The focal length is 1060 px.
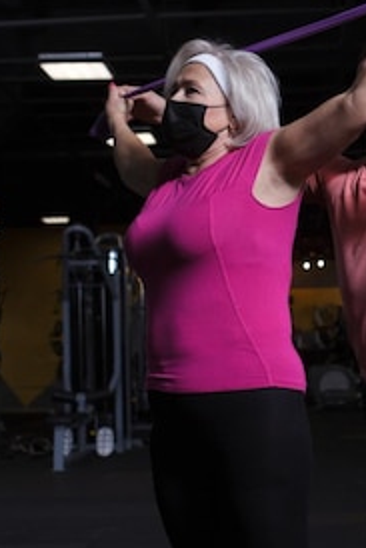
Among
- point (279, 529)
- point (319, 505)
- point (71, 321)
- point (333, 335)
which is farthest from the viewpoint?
point (333, 335)

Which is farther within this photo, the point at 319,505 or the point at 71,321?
the point at 71,321

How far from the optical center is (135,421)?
1065 centimetres

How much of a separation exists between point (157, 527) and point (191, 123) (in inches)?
142

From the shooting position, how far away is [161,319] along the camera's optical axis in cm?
175

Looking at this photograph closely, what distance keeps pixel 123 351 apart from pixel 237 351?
7.21 metres

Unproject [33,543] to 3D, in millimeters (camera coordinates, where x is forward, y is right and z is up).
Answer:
(4763, -665, -1197)

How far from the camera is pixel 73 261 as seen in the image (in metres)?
8.66

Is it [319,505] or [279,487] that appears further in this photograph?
[319,505]

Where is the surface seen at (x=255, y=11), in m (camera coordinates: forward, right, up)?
(7.94, 0.55, 1.99)

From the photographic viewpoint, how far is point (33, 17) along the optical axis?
29.7ft

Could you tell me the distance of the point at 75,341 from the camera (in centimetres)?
884

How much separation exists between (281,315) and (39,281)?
16.6 meters

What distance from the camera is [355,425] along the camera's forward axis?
36.5ft

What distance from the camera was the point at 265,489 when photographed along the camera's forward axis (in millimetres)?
1633

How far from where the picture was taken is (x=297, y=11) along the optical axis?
825cm

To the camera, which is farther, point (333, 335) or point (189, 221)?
point (333, 335)

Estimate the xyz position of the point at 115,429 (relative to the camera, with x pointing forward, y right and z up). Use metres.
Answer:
(9.24, -0.59, -1.35)

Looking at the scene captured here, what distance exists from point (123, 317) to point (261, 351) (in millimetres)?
7206

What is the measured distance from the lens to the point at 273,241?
5.54 feet

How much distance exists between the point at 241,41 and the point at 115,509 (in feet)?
16.4

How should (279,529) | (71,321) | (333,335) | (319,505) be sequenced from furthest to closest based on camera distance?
(333,335)
(71,321)
(319,505)
(279,529)

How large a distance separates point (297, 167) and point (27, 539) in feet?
11.8
